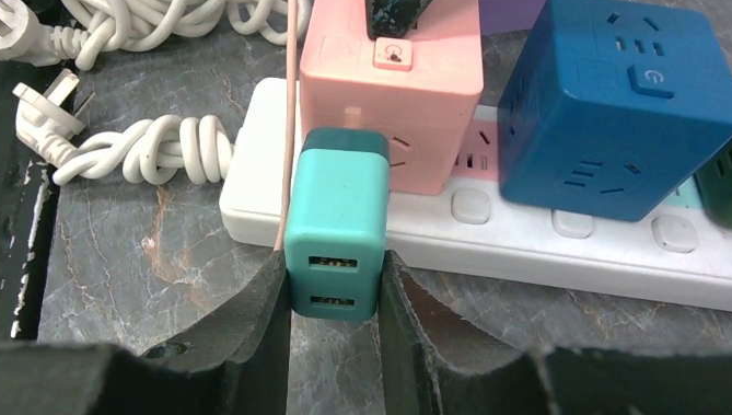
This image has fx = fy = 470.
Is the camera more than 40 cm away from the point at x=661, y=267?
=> no
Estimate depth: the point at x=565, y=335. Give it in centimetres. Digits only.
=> 20.4
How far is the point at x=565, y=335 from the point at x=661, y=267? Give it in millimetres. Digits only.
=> 46
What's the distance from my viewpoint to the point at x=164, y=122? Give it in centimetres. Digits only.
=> 20.8
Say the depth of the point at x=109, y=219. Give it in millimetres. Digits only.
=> 213
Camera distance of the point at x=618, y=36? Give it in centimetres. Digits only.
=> 16.7
